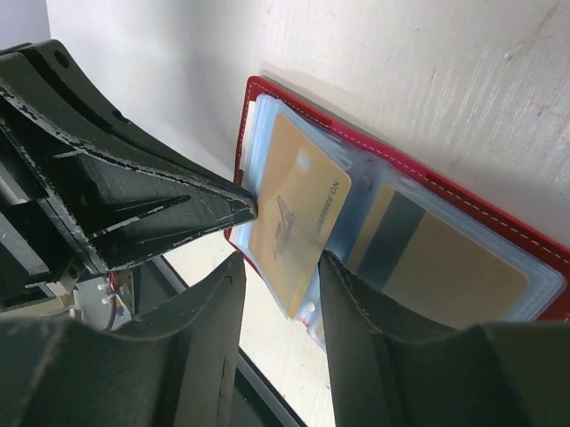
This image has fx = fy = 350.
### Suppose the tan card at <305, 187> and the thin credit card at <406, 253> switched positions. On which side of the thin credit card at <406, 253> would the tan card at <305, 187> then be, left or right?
right

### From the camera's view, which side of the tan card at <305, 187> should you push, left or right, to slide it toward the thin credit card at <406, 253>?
left

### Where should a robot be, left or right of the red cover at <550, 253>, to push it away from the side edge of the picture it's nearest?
right

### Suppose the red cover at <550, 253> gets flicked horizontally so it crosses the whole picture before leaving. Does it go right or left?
left

